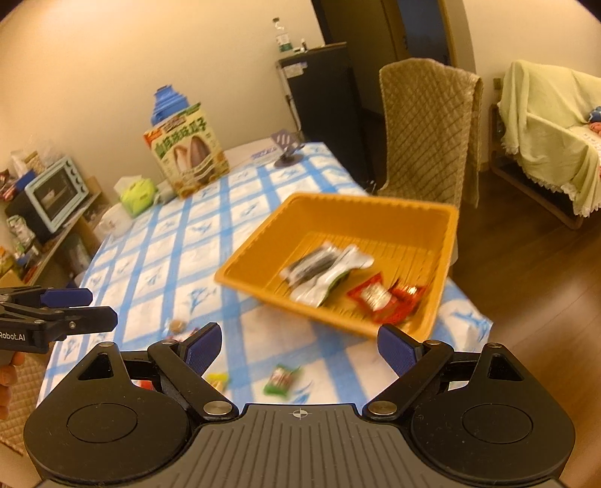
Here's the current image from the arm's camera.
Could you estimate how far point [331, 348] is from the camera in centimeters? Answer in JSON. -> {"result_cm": 31.5}
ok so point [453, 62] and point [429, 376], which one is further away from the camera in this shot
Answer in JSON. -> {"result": "point [453, 62]"}
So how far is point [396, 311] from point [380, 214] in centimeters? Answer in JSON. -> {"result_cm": 15.4}
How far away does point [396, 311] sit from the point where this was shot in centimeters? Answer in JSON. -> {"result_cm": 30.5}
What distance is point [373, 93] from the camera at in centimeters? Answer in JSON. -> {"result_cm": 282.3}
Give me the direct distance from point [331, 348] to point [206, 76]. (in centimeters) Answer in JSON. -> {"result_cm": 142.0}
